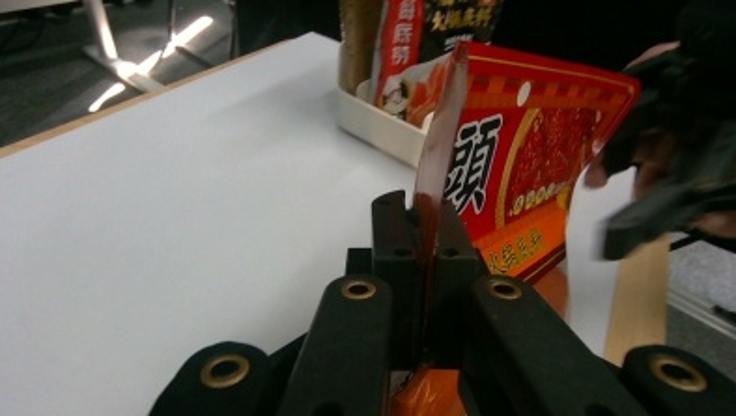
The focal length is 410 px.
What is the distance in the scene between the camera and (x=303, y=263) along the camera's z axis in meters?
0.319

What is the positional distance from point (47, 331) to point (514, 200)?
28.3 cm

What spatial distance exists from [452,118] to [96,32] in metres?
1.925

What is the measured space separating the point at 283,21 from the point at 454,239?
1.588 metres

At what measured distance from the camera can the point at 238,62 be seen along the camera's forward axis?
53.6cm

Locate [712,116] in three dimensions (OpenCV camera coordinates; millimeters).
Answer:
(168, -45, 196)

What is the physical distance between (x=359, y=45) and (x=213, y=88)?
0.193 metres

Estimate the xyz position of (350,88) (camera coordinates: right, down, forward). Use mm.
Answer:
(-19, -125, 428)

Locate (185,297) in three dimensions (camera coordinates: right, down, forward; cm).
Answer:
(-12.7, 6.3, 28.1)

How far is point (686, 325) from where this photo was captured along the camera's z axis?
1.136 m

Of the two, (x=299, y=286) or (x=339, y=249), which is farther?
(x=339, y=249)

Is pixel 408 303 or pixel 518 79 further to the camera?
pixel 518 79

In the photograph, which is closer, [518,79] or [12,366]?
[518,79]

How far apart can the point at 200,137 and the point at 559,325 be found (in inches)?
16.14

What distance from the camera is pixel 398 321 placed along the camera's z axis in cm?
8.2

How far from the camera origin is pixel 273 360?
6.3cm

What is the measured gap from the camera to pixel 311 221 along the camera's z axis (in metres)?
0.353

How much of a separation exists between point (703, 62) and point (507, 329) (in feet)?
0.746

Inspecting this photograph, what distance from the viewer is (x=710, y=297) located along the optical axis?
4.032ft

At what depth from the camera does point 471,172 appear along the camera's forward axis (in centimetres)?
12.1

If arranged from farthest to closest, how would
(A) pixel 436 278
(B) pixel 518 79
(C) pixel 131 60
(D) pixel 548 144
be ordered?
(C) pixel 131 60
(D) pixel 548 144
(B) pixel 518 79
(A) pixel 436 278

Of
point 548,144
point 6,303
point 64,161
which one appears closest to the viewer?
point 548,144

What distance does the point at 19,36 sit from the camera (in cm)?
169.3
